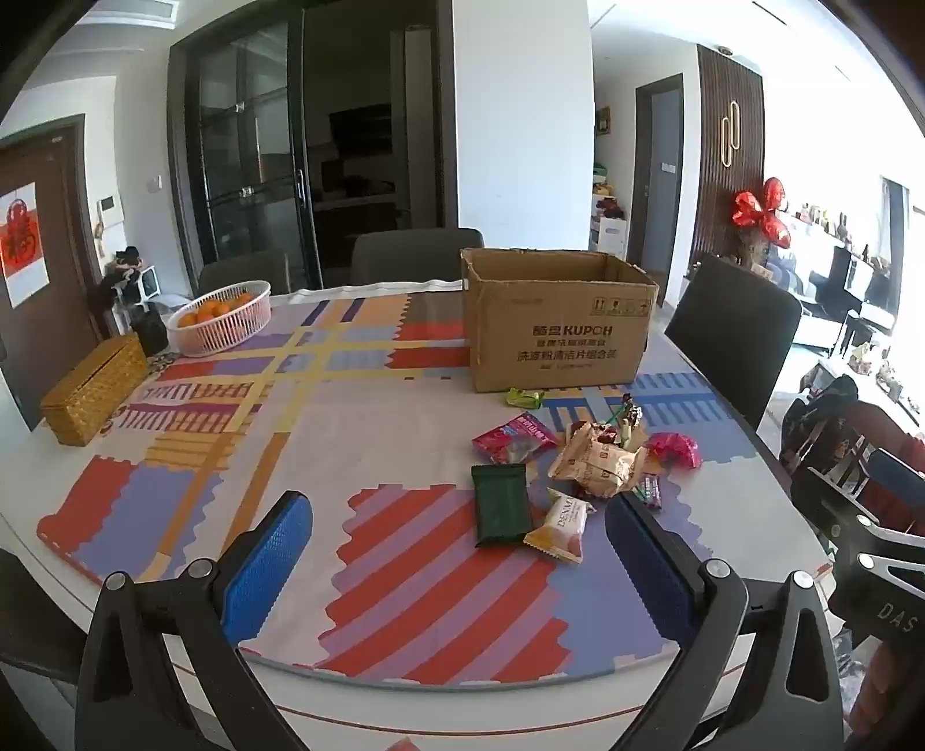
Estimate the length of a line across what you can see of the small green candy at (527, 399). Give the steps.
Real size ≈ 4.6 cm
Edges: (504, 397), (542, 401)
Apparent size = sqrt((542 - 504)^2 + (401 - 397)^2) = 38 px
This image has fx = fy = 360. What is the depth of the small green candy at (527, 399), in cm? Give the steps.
Depth = focal length * real size / apparent size = 360 * 4.6 / 38 = 43.6 cm
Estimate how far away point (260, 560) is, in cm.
7.2
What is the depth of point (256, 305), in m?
0.614
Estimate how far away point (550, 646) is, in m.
0.198
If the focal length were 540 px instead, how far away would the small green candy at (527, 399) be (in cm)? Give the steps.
Depth = focal length * real size / apparent size = 540 * 4.6 / 38 = 65.4 cm
